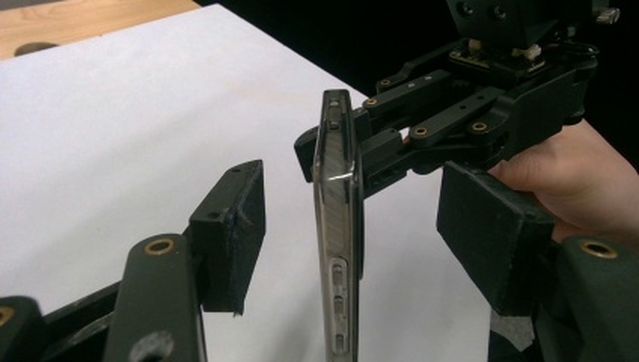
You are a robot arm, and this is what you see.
Of the spot at column 626, row 193 and the spot at column 576, row 23, the one sitting further away is the spot at column 626, row 193.
Measured from the camera, the spot at column 282, row 128 is 36 centimeters away.
The spot at column 20, row 165 lies at roughly 24 centimeters from the camera.
The camera's distance to the spot at column 466, row 139 comes out to 13 centimeters.
The z-distance from the camera to the spot at column 552, row 128 is 15 centimeters.
A string stretched from the spot at column 20, row 165 to the spot at column 466, row 139 would measure 30 centimeters.
